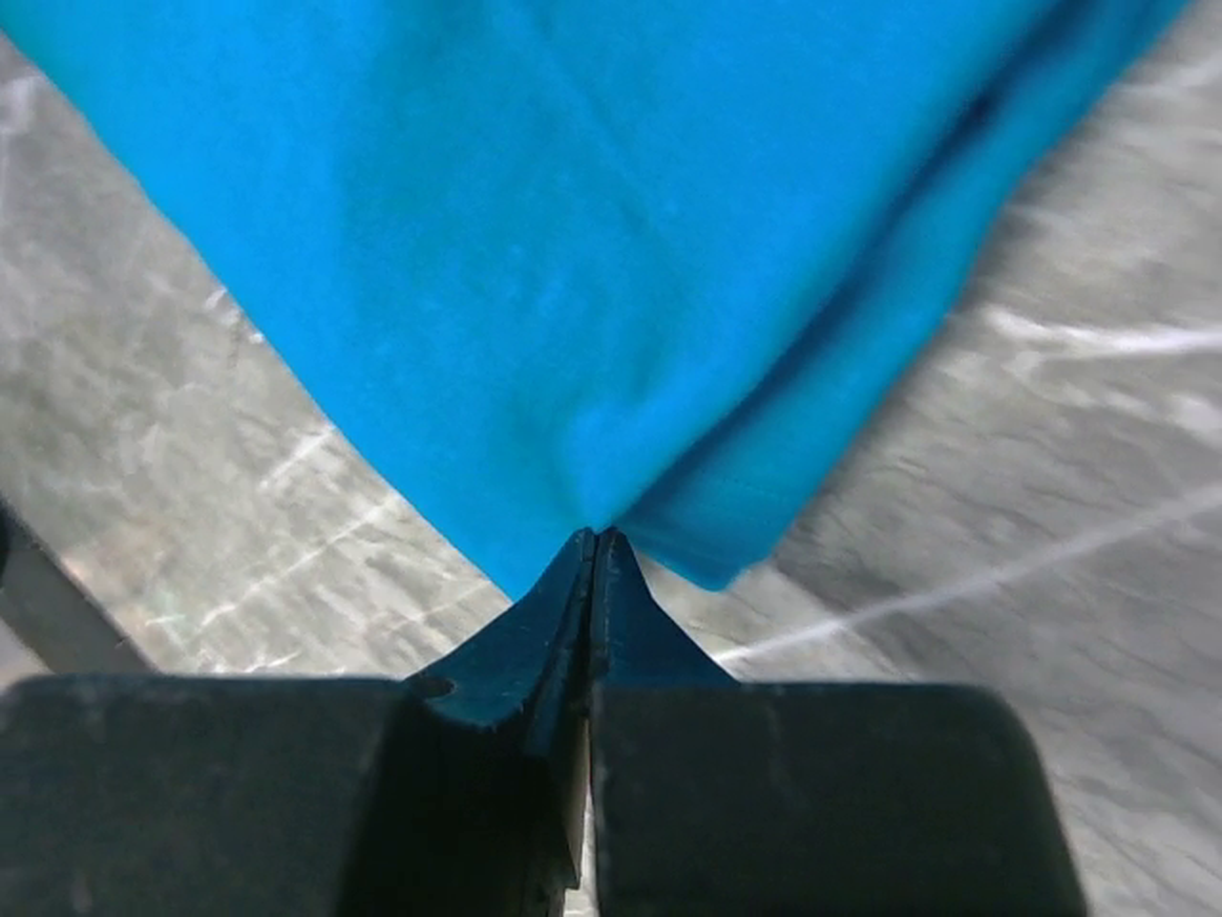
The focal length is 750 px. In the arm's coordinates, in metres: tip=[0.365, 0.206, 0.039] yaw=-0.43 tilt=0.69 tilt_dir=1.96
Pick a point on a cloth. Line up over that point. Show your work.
Cloth: at (600, 262)
Going straight down, the gripper lands at: (660, 498)
Gap right in the image ≈ -0.002 m
Gap up in the image ≈ 0.054 m
Image right, in the arm's axes = (cos(yaw), sin(yaw)) = (cos(-0.43), sin(-0.43)) = (0.909, -0.417)
Image up, in the arm's axes = (-sin(yaw), cos(yaw)) = (0.417, 0.909)
Move = gap right · image right + gap up · image up = -0.002 · (0.909, -0.417) + 0.054 · (0.417, 0.909) = (0.021, 0.050) m
Goal = tip + move = (0.365, 0.206) + (0.021, 0.050) = (0.386, 0.256) m
Length of the move = √(0.021² + 0.050²) = 0.054 m
Lined up before the move (within 0.02 m)? 0.054 ≥ 0.02, so no
